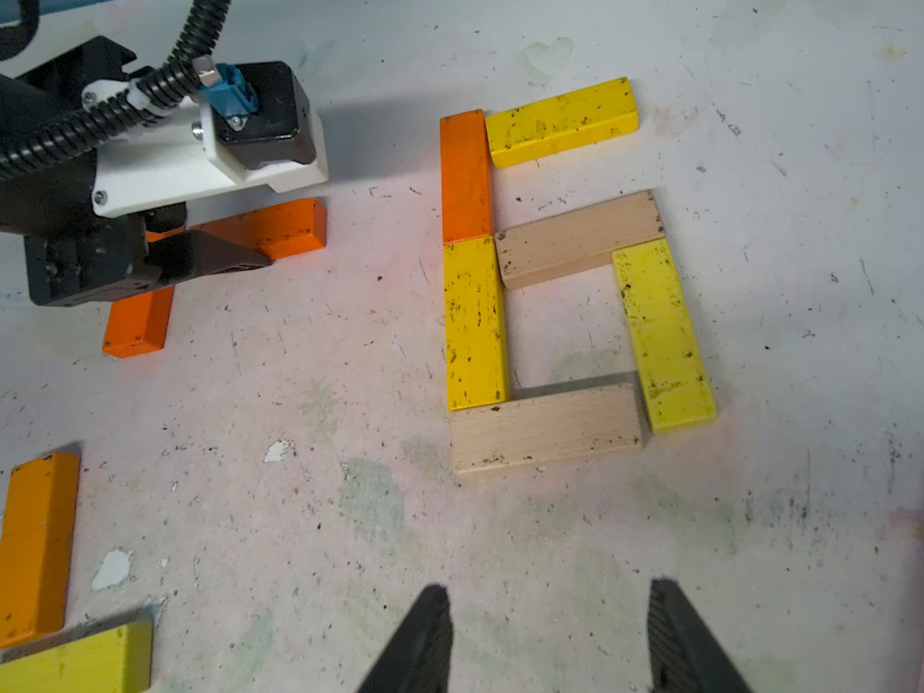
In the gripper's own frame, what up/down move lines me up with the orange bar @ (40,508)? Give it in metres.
0.114 down
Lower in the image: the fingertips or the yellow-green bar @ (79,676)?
the yellow-green bar @ (79,676)
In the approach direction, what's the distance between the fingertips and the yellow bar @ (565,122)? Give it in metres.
0.250
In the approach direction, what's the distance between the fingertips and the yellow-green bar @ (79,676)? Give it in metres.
0.070
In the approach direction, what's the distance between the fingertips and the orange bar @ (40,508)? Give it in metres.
0.130
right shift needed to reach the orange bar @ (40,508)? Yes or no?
no
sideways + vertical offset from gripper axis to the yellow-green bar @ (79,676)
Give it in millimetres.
215 left; 151 down
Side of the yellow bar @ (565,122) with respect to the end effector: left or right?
right
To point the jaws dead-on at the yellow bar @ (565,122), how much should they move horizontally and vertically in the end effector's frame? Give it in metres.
0.015 right; 0.057 up
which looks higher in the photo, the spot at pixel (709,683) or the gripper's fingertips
the gripper's fingertips
